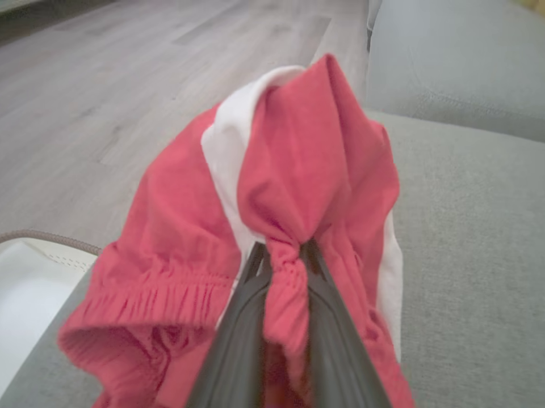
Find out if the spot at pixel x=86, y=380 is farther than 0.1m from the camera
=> yes
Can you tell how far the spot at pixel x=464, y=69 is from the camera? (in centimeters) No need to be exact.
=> 46cm
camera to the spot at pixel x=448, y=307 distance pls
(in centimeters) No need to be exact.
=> 15cm
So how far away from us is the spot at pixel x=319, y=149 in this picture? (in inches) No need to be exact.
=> 4in
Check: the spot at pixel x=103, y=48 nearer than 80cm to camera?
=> no
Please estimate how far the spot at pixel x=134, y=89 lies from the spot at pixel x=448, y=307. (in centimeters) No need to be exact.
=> 126cm
